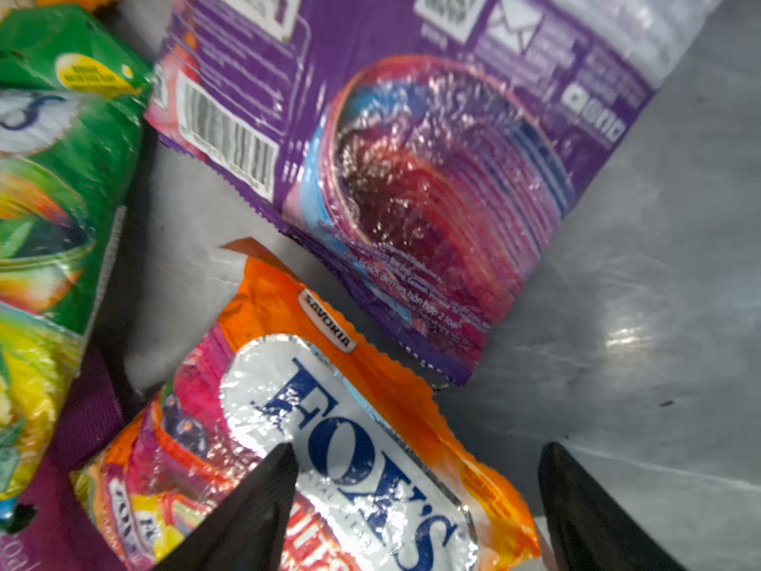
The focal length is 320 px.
Which way must you shift to be aligned with the large green packet at 61,86: left or right? -> left
wrist view, how much up or down to line the jaws with the small orange packet at 400,504 in inches? -> down by 0.3
How far forward is the large green packet at 61,86, measured from the fingertips along where the gripper points in inches? Just the number. -> 3.0
